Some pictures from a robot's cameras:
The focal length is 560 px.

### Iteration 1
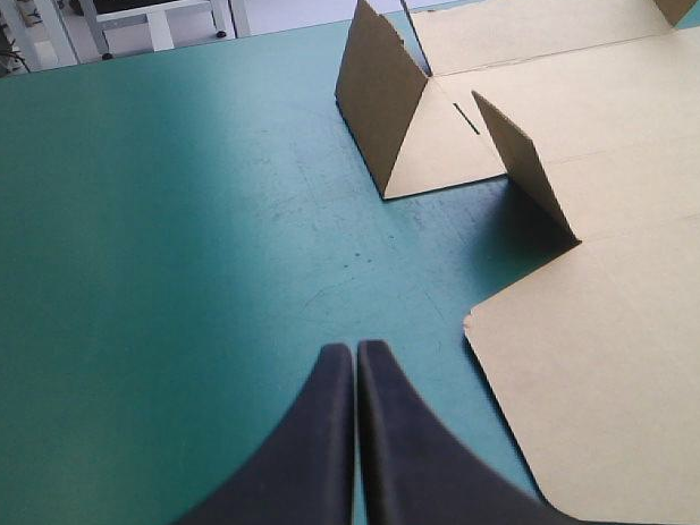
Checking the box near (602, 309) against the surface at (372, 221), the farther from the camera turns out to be the surface at (372, 221).
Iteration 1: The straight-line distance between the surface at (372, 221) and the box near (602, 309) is 16.8 cm.
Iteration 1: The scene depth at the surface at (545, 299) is 35.9 cm.

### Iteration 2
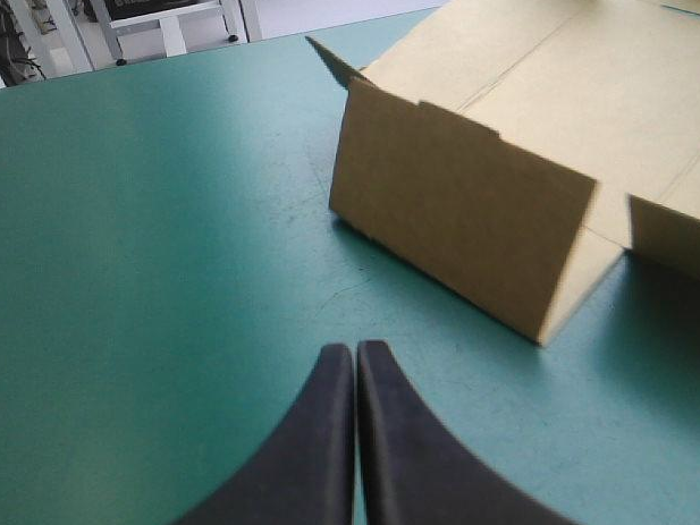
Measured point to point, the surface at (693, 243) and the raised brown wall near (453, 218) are 13.3 cm apart.
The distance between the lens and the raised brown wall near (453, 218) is 34.7 cm.

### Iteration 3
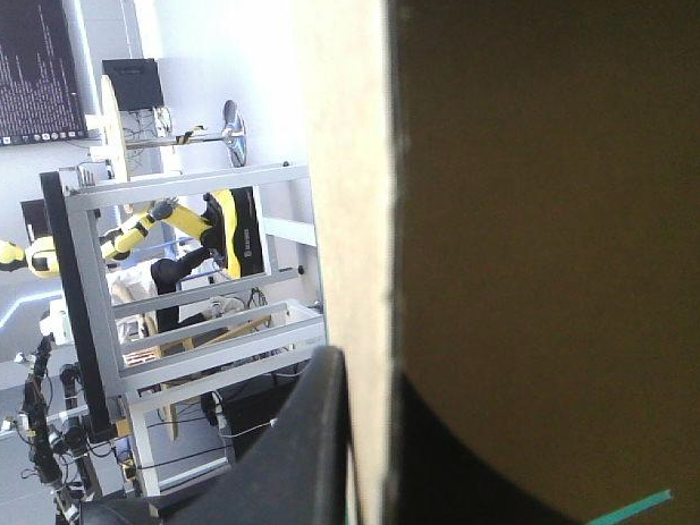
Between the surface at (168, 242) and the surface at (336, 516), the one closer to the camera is the surface at (336, 516).

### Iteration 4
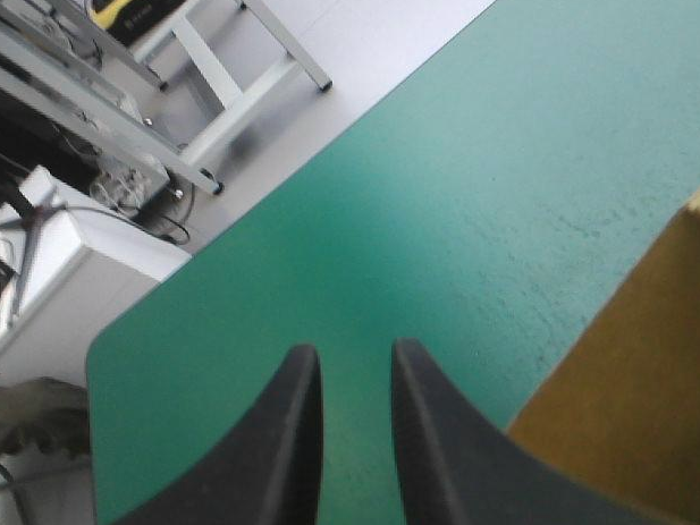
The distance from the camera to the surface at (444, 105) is 56.8 cm.

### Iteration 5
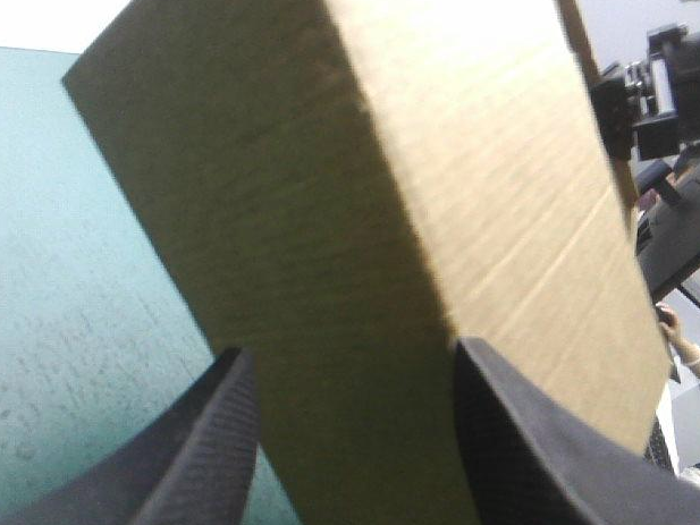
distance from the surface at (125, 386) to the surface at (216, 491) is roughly 32.8 cm
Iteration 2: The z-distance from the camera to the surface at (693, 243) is 32.2 cm.
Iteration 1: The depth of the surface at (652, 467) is 28.0 cm.
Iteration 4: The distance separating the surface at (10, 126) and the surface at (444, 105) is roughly 178.7 cm.
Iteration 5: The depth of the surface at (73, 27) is 53.2 cm.
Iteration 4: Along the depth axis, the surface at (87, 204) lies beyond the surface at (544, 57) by 108.3 cm.
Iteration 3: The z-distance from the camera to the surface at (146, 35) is 442.7 cm.
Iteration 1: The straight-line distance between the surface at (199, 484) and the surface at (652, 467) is 22.2 cm.
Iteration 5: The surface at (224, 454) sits 9.5 cm from the camera.
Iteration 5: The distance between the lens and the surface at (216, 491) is 9.0 cm.
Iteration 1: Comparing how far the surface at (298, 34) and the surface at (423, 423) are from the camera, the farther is the surface at (298, 34).
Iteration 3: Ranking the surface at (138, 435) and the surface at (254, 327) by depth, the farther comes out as the surface at (254, 327).
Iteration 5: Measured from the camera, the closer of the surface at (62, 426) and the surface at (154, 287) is the surface at (62, 426).
